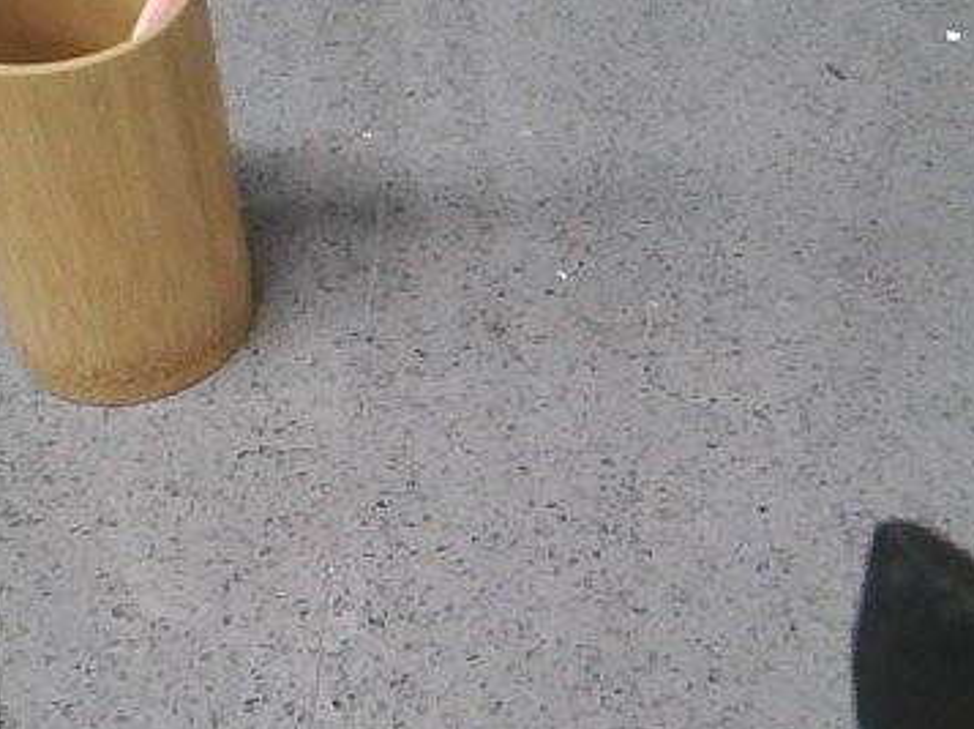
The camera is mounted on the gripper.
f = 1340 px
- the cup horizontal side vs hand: left
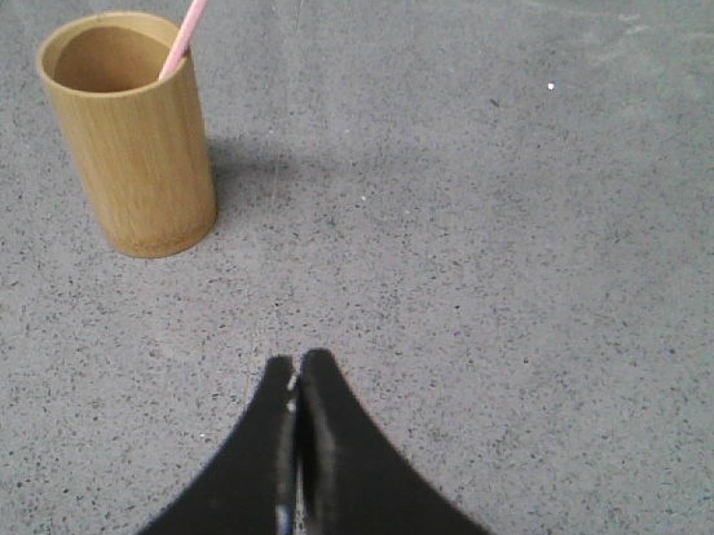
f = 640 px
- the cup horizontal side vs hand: left
